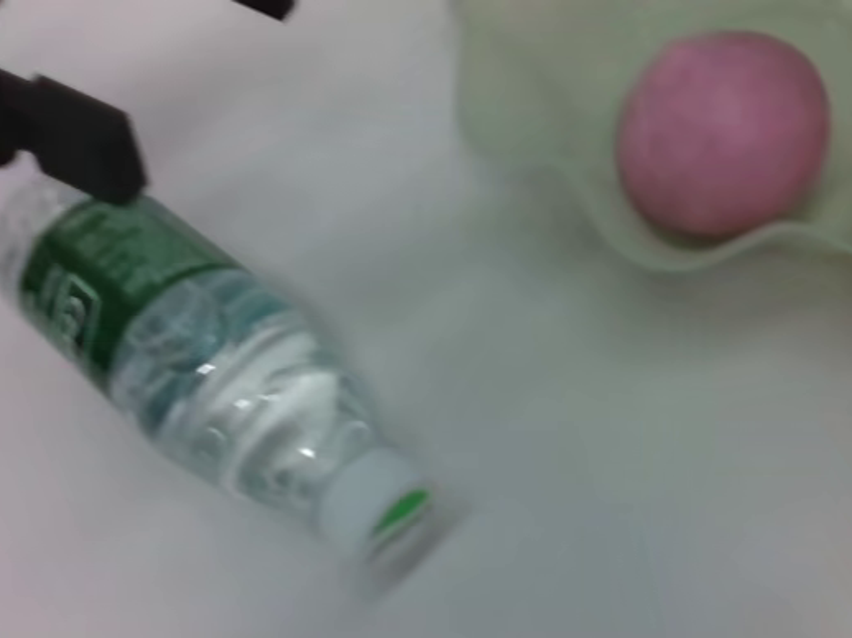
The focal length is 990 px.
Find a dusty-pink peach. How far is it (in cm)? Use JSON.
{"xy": [722, 129], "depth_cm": 28.8}
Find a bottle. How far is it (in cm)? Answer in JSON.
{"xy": [194, 352], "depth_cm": 28.6}
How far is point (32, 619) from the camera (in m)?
0.313
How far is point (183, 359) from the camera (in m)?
0.286
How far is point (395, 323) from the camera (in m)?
0.343
